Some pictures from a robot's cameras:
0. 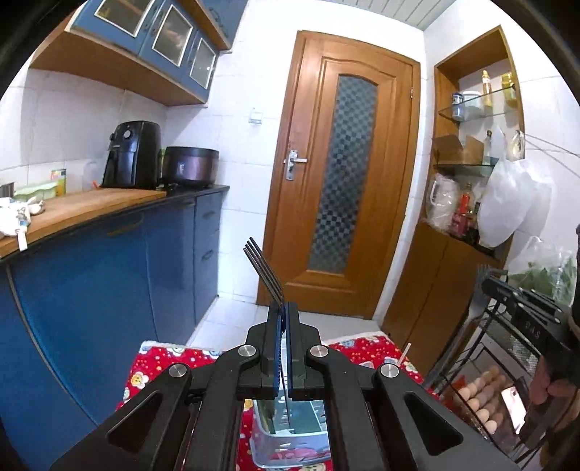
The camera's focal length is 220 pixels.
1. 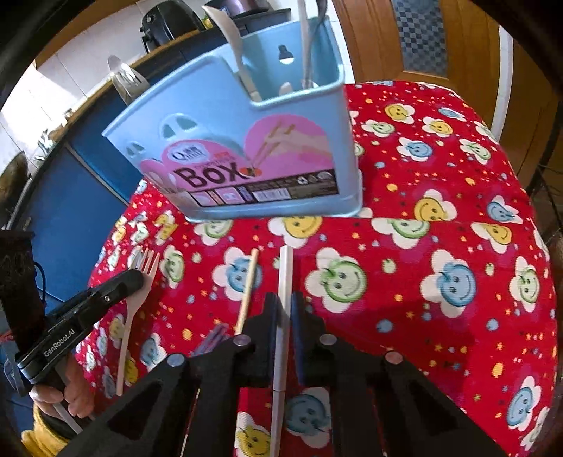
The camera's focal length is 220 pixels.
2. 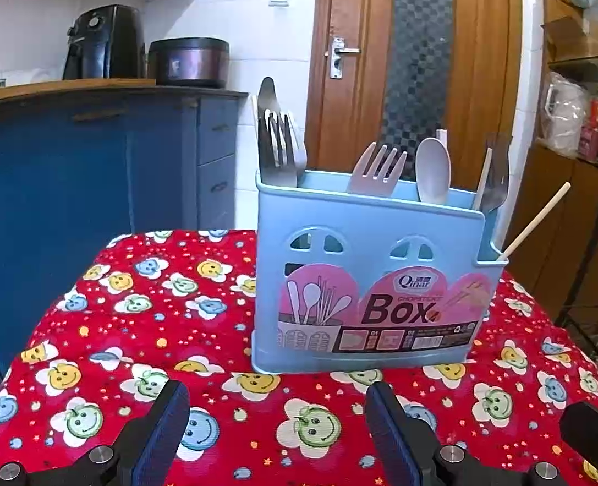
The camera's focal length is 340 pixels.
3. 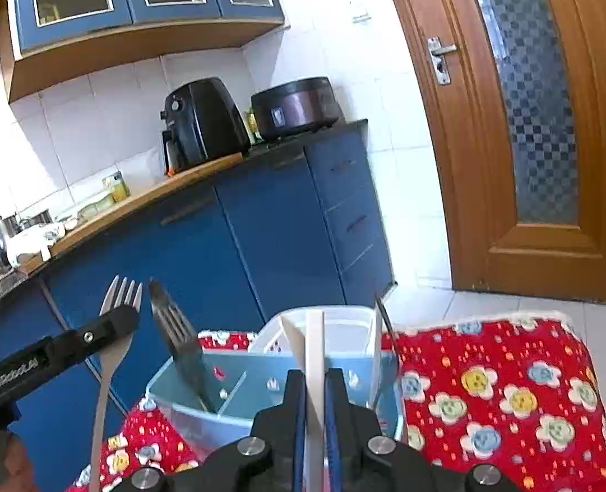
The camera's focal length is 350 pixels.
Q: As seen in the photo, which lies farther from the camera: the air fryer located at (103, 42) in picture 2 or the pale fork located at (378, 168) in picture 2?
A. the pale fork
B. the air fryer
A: B.
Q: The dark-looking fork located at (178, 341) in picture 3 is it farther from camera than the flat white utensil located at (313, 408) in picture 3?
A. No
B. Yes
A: B.
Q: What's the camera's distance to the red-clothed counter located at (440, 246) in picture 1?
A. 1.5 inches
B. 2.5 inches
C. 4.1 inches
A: C.
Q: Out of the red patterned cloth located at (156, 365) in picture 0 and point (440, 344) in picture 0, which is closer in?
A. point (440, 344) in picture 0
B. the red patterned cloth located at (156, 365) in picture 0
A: B.
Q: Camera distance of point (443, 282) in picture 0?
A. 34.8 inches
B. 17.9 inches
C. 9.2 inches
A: A.
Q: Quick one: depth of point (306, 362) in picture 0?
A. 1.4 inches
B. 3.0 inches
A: B.
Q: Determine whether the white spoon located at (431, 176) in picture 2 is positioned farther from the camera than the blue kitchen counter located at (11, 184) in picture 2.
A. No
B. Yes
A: A.
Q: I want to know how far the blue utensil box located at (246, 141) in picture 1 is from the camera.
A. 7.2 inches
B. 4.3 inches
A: B.
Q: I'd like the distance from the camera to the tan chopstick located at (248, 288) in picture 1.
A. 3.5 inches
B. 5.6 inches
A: B.
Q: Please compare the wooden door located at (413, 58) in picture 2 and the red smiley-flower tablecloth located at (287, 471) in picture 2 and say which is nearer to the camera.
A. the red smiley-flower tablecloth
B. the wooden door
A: A.
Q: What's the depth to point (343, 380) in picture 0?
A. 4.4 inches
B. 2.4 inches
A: B.
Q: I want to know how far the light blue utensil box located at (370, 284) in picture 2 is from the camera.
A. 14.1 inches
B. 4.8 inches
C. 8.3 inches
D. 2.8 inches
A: C.
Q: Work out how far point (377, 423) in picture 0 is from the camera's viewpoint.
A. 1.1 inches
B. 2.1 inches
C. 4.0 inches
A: B.
